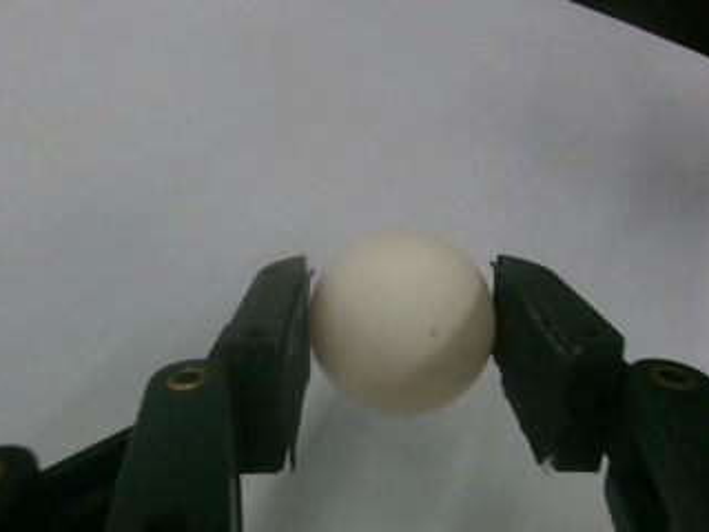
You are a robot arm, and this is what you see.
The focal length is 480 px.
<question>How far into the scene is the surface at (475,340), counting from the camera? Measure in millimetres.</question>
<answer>82</answer>
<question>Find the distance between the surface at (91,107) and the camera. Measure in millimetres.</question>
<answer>199</answer>
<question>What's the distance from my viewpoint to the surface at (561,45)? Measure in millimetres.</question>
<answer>308</answer>
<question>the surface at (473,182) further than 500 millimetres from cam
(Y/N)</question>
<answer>N</answer>
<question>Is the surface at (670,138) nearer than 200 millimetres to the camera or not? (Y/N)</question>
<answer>N</answer>
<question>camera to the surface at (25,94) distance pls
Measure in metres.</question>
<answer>0.197</answer>
